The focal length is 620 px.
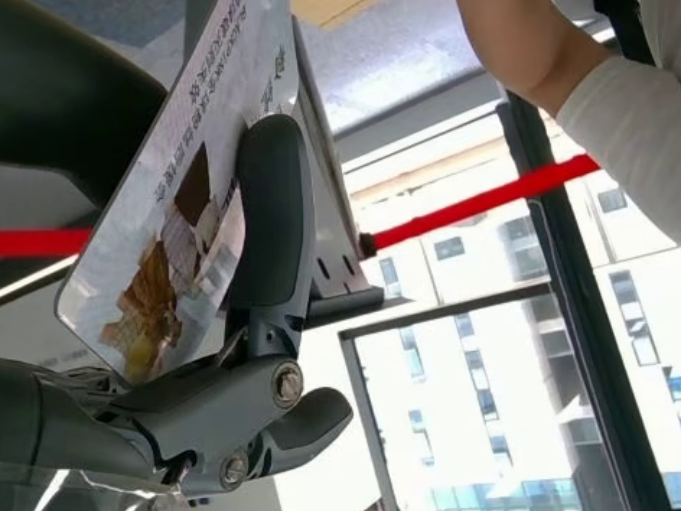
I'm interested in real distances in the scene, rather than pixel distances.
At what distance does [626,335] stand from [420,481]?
1534 mm

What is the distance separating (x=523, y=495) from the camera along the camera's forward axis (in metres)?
3.834

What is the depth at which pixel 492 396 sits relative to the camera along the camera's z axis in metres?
3.903

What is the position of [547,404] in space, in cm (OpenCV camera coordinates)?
(114.7, 84.6, 376.3)

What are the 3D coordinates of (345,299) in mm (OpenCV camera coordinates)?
(5, 89, 1287)

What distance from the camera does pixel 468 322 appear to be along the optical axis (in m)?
3.964

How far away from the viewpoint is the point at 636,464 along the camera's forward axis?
3.417 meters

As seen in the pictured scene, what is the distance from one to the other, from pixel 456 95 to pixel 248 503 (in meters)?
2.486

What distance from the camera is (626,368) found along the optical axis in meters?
3.481

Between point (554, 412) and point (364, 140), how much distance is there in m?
1.901

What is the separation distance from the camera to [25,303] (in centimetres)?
409.6

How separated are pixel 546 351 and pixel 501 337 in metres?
0.250

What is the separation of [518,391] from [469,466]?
1.880 ft

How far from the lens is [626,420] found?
343.6 cm

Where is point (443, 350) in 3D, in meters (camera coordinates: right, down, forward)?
(0.619, 0.588, 4.037)

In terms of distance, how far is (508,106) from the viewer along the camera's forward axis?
3675 mm

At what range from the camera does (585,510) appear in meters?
3.683
